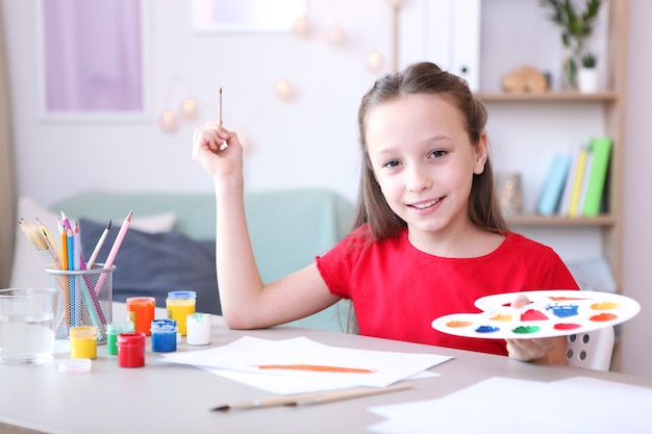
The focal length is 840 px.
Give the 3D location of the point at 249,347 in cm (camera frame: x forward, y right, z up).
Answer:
(123, -11, -19)

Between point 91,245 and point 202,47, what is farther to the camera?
point 202,47

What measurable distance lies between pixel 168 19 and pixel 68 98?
1.74 ft

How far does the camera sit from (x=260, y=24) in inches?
126

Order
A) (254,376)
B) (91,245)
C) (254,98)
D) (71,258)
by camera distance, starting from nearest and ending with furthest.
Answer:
(254,376), (71,258), (91,245), (254,98)

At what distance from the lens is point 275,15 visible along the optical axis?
3186 mm

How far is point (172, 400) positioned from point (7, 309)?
13.8 inches

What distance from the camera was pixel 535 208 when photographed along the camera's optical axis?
324 cm

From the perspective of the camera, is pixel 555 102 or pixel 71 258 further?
pixel 555 102

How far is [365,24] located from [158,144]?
0.93 meters

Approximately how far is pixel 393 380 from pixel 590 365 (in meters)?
0.42

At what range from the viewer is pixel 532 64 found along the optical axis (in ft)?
10.5

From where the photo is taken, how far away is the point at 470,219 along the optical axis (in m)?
1.50

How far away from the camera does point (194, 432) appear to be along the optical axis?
83cm

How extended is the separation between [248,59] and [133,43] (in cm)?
47

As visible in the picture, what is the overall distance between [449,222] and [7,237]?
240 cm

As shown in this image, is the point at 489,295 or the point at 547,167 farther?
the point at 547,167

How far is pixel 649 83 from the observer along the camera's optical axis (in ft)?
10.2

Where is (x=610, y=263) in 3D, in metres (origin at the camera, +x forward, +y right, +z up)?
(3.05, 1.03, -0.17)

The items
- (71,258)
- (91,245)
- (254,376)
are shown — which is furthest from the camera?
(91,245)

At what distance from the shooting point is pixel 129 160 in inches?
132

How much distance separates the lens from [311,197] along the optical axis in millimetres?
2963

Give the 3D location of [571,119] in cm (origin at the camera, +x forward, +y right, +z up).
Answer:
(319, 93, 37)
